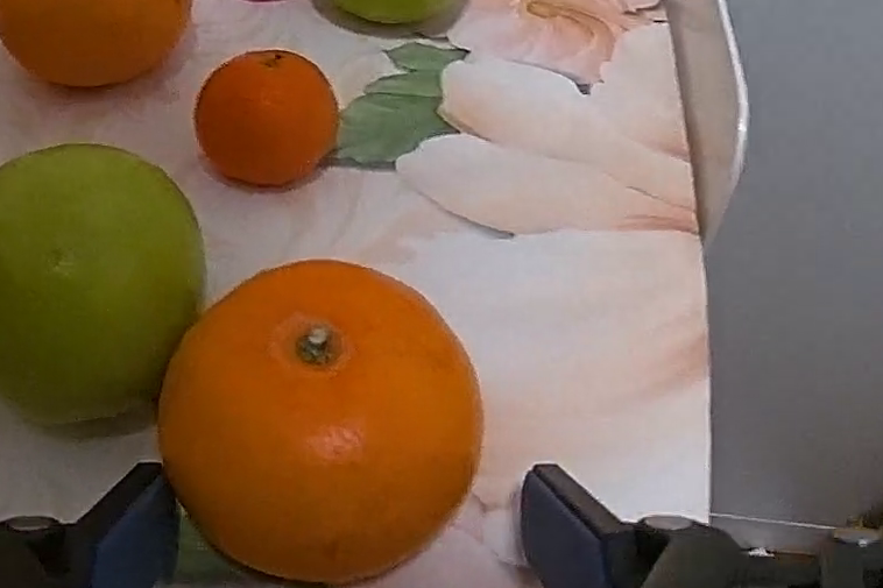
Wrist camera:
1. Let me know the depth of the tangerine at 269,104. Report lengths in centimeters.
21.0 cm.
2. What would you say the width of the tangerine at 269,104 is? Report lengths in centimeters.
3.7 cm.
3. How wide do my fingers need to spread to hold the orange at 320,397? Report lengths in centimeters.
5.5 cm.
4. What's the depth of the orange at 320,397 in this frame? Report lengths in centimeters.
13.6 cm.
